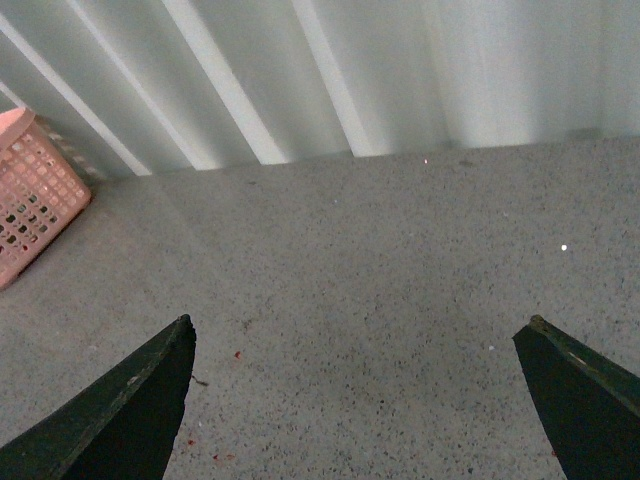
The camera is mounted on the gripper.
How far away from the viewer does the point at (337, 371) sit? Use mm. 310 millimetres
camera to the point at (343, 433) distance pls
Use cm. 27.3 centimetres
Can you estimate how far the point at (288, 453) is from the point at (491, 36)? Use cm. 37.7 centimetres
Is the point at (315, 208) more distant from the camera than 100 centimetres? No
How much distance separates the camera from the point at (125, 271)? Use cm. 54.6 centimetres
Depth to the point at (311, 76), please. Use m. 0.468 metres
